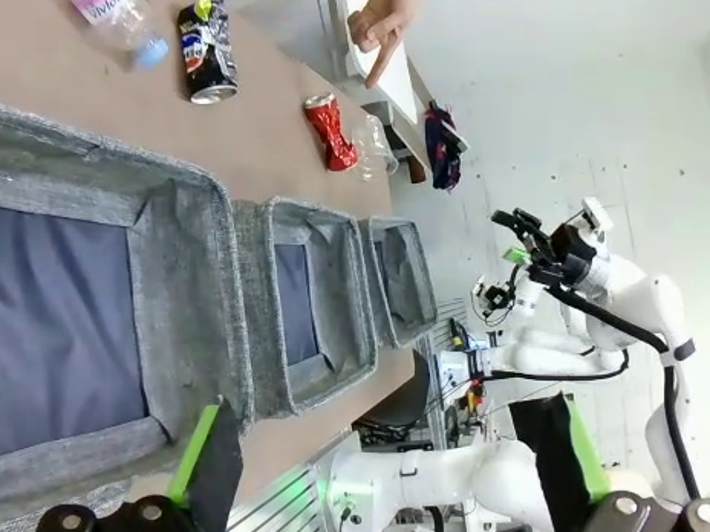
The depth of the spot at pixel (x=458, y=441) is 227.7 centimeters.
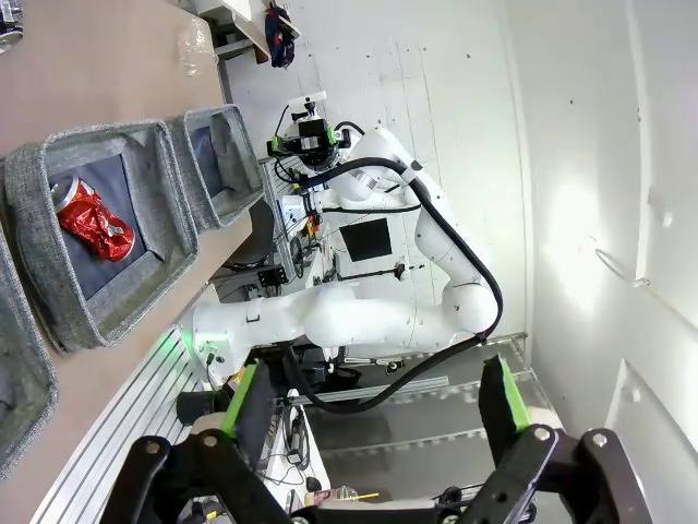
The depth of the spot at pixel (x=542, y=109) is 280.8 centimeters.
